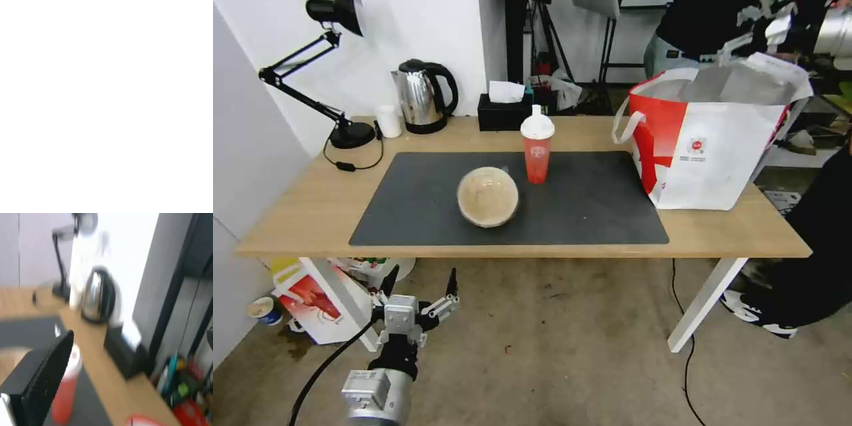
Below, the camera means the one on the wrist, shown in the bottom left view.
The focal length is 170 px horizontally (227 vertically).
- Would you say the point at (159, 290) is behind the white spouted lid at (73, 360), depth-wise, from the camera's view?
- Yes.
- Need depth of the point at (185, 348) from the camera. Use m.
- 1.207m.
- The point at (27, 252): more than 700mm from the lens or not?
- Yes.
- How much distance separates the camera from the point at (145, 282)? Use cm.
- 79.5cm.
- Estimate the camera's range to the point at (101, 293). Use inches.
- 36.1in.
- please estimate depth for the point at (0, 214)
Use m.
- 1.269m.
